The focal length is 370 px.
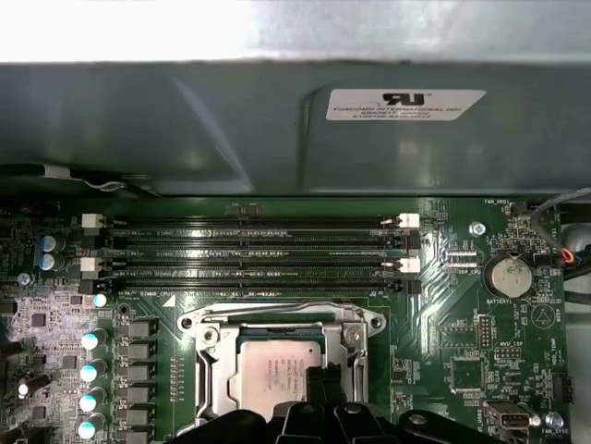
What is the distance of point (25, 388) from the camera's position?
168 millimetres

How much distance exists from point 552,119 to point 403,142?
0.116 feet

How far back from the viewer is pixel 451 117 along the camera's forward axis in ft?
0.274

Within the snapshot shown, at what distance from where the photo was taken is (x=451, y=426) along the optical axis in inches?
3.73

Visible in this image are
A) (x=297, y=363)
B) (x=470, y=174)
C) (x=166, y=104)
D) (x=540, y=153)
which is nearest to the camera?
(x=166, y=104)

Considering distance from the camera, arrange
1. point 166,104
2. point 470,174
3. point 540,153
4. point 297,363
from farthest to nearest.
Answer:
1. point 297,363
2. point 470,174
3. point 540,153
4. point 166,104

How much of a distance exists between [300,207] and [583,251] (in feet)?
0.508

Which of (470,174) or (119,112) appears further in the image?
(470,174)

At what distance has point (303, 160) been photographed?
12.2cm

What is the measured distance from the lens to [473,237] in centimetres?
18.5

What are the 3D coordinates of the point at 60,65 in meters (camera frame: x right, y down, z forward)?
(-0.024, -0.017, 0.037)

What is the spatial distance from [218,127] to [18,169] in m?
0.093

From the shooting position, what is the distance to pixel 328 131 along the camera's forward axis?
0.307ft

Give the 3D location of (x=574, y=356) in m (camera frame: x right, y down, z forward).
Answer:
(0.152, 0.070, 0.195)

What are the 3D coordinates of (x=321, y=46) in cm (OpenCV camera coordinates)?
(0.3, -1.8, 3.7)

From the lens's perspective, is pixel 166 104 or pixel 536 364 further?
pixel 536 364

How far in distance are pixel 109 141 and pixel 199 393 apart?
0.126 m

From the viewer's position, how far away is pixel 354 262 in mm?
181

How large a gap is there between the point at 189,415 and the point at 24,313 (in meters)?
0.098

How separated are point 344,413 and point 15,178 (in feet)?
0.500

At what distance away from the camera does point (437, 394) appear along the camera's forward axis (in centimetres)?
18.0

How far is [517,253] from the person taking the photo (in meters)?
0.177

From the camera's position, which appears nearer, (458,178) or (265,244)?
(458,178)
